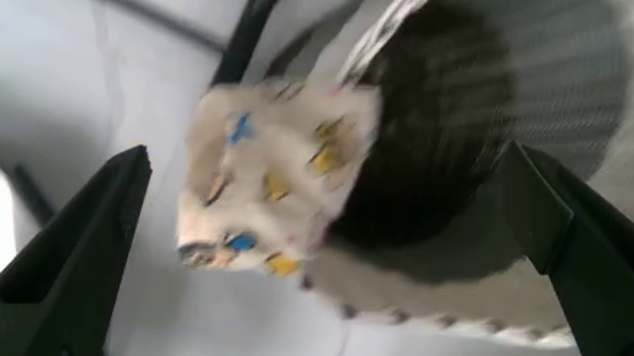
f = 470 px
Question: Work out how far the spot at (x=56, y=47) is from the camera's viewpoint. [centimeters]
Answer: Close to 59.8 centimeters.

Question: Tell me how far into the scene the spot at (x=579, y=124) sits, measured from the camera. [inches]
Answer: Roughly 23.2 inches.

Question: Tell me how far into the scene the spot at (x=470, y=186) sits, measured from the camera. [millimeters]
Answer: I'd estimate 677 millimeters.

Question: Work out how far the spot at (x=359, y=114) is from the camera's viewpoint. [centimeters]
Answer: Maybe 26.0 centimeters.

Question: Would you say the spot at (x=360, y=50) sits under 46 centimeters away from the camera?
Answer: yes

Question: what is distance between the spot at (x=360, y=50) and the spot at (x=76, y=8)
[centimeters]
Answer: Roughly 50.3 centimeters in a straight line.

